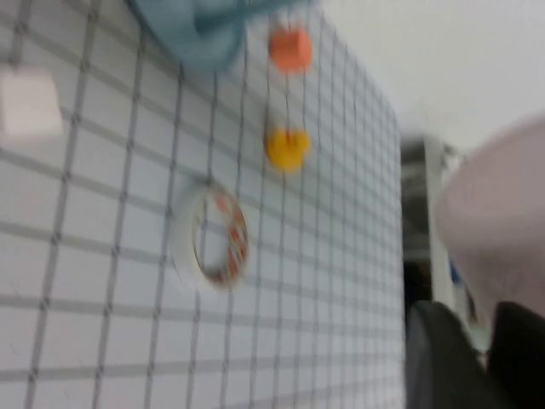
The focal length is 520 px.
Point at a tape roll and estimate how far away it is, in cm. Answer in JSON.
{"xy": [209, 280], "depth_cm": 40.6}
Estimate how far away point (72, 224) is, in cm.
32.1
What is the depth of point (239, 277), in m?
0.45
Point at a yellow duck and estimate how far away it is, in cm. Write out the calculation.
Position in the image: (288, 146)
Opposite edges: (287, 172), (288, 130)
Apparent span = √((288 - 287)² + (172 - 130)²) = 42 px
Actual span ≈ 4.7 cm
Distance = focal length × actual span / apparent span = 520 × 4.7 / 42 = 58.2 cm
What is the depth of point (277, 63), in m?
0.59
